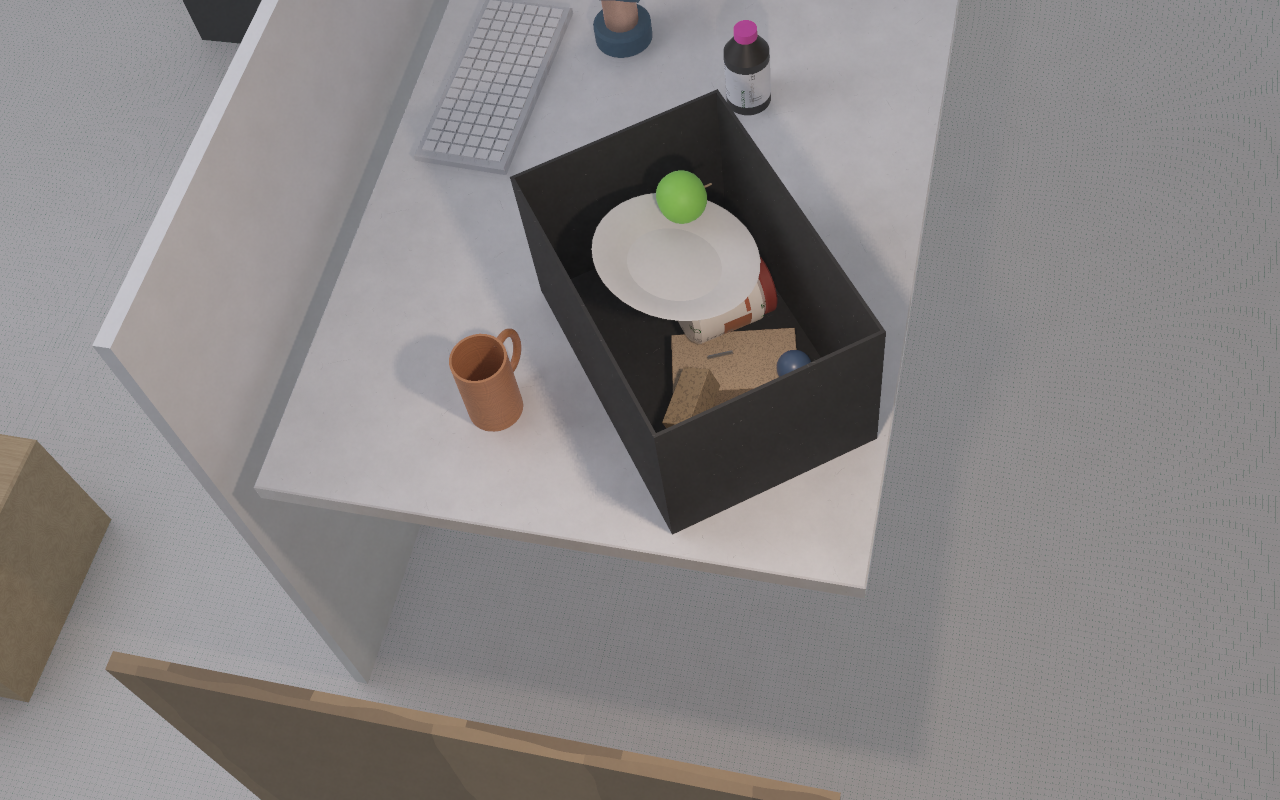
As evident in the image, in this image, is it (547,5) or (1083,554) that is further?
(1083,554)

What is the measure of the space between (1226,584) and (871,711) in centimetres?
58.5

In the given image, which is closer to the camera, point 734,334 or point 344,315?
point 734,334

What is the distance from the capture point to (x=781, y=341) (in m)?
1.641

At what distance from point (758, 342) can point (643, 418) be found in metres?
0.280

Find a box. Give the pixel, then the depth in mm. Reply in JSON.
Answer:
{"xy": [691, 395], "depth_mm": 1570}

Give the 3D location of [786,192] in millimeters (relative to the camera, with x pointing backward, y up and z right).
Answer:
(-1541, 225, 159)

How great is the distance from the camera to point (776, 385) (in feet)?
4.673

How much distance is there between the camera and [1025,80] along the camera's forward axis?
2.750 metres

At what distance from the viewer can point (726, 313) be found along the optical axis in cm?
159.9

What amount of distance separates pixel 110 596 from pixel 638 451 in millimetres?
1233

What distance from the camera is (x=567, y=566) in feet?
7.604

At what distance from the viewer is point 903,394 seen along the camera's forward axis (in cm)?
242.0

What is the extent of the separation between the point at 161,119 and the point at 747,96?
156.3cm

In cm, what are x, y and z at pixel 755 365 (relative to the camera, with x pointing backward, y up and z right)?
(-162.8, 3.9, 13.2)

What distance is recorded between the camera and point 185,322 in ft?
5.093

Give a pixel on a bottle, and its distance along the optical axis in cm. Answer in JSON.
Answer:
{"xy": [747, 70], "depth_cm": 182.1}

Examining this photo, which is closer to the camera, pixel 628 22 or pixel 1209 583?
pixel 628 22

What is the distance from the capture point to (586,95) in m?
1.941
